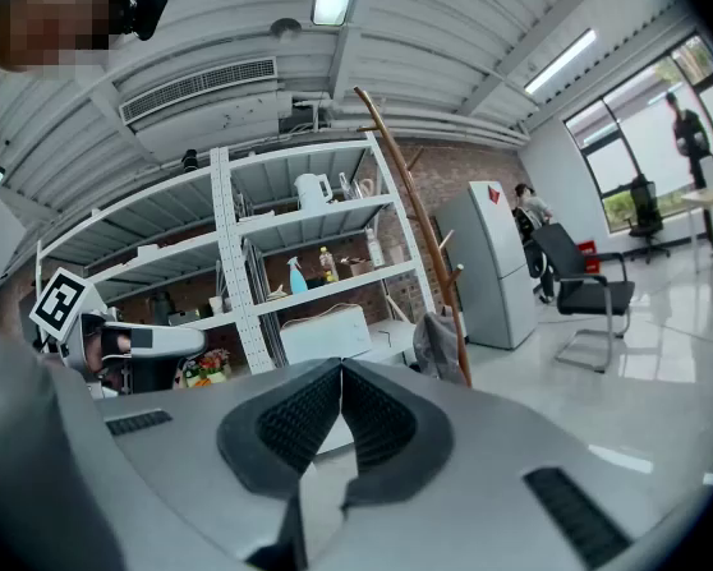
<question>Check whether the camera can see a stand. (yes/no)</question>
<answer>yes</answer>
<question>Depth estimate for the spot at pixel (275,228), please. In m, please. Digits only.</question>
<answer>0.982</answer>
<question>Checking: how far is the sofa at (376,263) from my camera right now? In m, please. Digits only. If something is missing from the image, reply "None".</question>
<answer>None</answer>
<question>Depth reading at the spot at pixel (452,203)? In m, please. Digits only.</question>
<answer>1.579</answer>
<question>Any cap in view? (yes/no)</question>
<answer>yes</answer>
